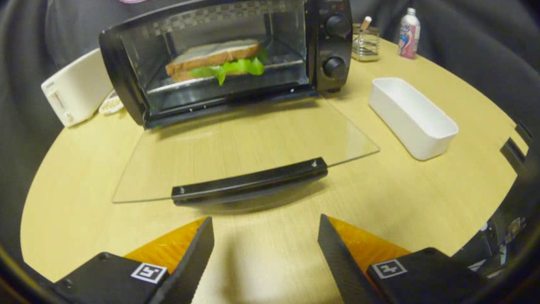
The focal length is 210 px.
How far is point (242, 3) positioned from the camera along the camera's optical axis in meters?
0.189

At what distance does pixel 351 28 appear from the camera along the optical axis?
23.1 cm

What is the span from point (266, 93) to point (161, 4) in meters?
0.638

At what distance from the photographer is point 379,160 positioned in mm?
234

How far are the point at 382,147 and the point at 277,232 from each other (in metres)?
0.182

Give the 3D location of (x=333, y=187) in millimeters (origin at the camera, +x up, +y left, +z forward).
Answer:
(-44, -67, 209)

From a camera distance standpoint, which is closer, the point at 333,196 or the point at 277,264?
the point at 277,264

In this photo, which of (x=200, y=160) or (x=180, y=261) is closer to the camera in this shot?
(x=180, y=261)

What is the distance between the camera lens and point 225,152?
0.824 ft

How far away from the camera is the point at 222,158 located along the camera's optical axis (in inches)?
9.56

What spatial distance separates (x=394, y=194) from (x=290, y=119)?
0.597 ft

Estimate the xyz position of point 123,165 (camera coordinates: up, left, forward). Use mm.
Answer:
(-26, 205, 240)

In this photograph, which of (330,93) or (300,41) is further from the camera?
(330,93)

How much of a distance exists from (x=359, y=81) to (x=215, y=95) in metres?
0.303

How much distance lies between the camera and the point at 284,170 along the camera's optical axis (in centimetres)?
17.1

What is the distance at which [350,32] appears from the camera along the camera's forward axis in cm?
23.8

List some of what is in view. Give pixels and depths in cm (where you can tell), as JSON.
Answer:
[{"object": "white rectangular tray", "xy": [412, 117], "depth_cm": 20.6}, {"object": "black toaster oven", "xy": [231, 54], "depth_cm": 24.6}, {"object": "round wooden table", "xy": [72, 207]}, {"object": "white appliance", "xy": [75, 86]}, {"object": "bottle", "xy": [408, 34], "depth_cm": 42.1}, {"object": "black handle", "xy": [250, 181], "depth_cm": 16.4}]

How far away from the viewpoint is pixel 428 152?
7.96 inches
